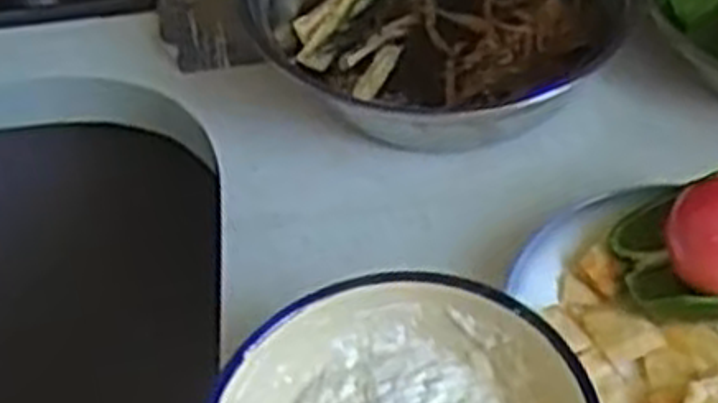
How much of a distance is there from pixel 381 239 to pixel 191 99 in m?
0.19

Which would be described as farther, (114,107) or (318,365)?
(114,107)

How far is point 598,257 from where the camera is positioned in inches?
24.88

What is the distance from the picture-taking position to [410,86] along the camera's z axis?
2.404 feet

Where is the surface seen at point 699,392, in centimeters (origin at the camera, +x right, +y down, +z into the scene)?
(16.0, 9.0, 55.2)

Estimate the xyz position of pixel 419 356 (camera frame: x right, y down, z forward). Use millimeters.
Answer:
(30, 77, 590)

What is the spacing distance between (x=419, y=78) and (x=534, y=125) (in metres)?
0.08

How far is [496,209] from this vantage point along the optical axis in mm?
734

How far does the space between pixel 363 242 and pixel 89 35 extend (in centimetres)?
30.3

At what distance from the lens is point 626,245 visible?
62.8cm

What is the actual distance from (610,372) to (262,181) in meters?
0.27

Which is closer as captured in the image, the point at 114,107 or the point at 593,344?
the point at 593,344

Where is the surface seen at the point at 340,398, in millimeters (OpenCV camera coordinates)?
(-9, 94, 575)

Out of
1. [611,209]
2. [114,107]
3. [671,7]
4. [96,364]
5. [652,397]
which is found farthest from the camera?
[96,364]

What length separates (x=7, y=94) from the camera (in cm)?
86.6

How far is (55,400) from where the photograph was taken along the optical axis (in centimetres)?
133.4

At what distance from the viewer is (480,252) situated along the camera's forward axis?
74.5cm

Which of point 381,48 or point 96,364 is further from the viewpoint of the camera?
point 96,364

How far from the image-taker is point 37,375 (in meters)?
1.31

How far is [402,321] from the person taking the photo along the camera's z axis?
59.5 cm

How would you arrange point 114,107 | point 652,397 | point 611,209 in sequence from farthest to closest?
point 114,107 > point 611,209 > point 652,397

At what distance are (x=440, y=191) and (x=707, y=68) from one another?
186 millimetres

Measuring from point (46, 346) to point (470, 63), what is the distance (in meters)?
0.71
